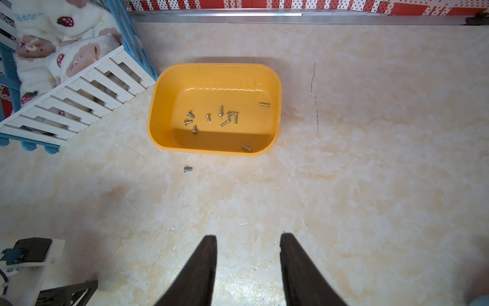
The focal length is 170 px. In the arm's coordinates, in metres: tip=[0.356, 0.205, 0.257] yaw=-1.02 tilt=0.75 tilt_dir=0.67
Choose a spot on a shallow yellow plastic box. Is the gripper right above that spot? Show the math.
Shallow yellow plastic box: at (192, 87)
Going straight down, the gripper lands at: (260, 217)
Offset right in the picture ≈ -0.148 m
Offset up in the picture ≈ 0.258 m
Picture right, in the arm's axes = (cos(yaw), sin(yaw)) = (cos(-1.02), sin(-1.02)) = (0.523, -0.852)
Picture up, in the arm's axes = (-sin(yaw), cos(yaw)) = (0.852, 0.523)
Move = offset right × picture right + offset up × picture up = -0.148 × (0.523, -0.852) + 0.258 × (0.852, 0.523) = (0.142, 0.261) m
Goal = tip + move = (0.356, 0.205) + (0.142, 0.261) = (0.498, 0.466) m
Distance to move = √(0.142² + 0.261²) = 0.297 m
Lined up (within 0.02 m)? 0.297 ≥ 0.02, so no
